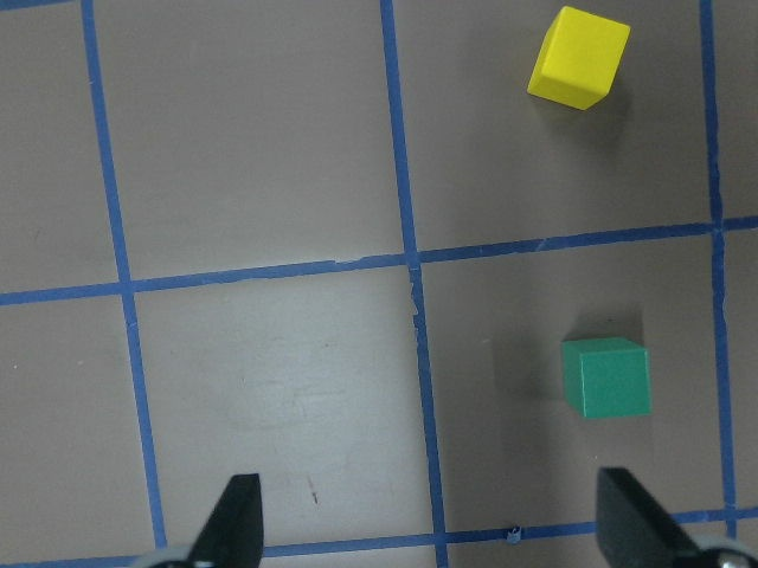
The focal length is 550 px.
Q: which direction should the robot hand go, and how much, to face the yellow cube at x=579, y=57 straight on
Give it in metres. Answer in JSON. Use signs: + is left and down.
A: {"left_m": -0.123, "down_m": -0.191}
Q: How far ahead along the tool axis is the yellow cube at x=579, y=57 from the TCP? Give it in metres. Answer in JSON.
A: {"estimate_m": 0.246}
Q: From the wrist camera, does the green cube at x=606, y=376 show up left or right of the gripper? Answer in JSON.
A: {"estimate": "right"}
